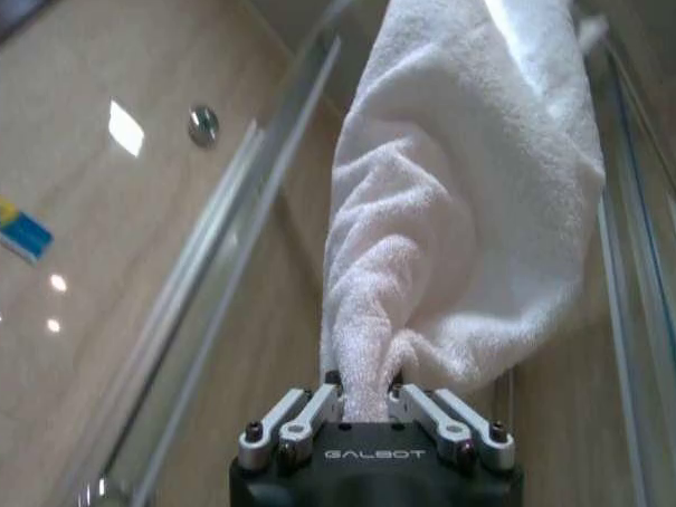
nearer the camera? the spot at (245, 343) or the spot at (273, 168) The spot at (273, 168)
The spot at (149, 108) and the spot at (105, 288): which one is nearer to the camera? The spot at (105, 288)
Looking at this photo, what's the depth of the spot at (662, 168)? Roughly is fine. ~839 millimeters
What distance is the spot at (638, 152) from the camera at? Roughly is fine. ~598 millimeters
What is the distance between the spot at (662, 168) and the spot at (137, 469), measured point to point? Roughly is fine. ~1139 millimeters
Find the distance between the spot at (137, 469) and the camera. Roughly is fine. ~435 millimeters
